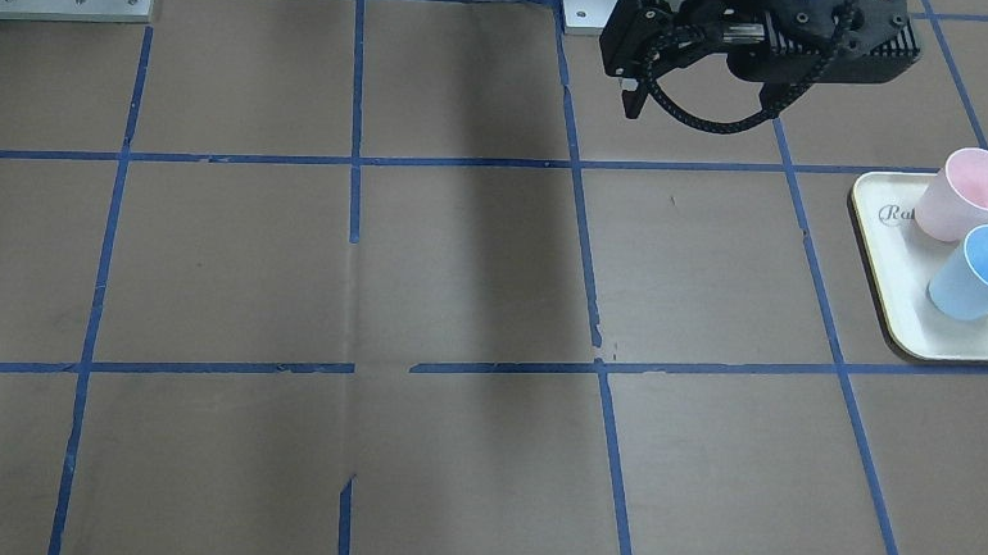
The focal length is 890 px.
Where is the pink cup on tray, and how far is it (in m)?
(974, 183), 0.936 m
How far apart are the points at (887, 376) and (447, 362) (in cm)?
43.0
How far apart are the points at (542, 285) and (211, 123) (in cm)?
40.4
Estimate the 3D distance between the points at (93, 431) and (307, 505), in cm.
20.7
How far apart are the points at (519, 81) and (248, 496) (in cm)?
54.8
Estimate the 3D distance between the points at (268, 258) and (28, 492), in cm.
30.3
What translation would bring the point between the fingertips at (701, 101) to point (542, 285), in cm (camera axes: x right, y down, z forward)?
-6.0, 13.7, 32.5
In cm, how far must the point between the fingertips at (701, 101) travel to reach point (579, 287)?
35.8
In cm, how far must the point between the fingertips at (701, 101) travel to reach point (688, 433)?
38.1
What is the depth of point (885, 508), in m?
0.808
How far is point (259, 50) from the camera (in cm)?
103.9
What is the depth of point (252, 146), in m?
0.975
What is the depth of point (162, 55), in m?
1.033
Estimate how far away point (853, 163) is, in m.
0.996
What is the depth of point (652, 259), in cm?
93.2
